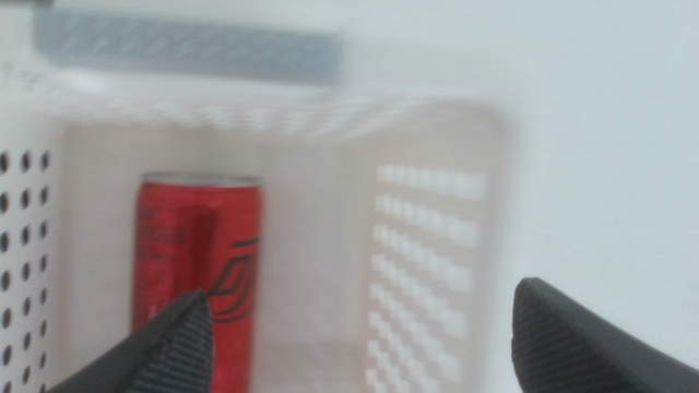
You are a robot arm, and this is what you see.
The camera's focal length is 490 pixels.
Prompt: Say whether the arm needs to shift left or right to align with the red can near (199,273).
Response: left

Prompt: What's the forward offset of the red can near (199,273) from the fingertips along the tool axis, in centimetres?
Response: 8.7cm

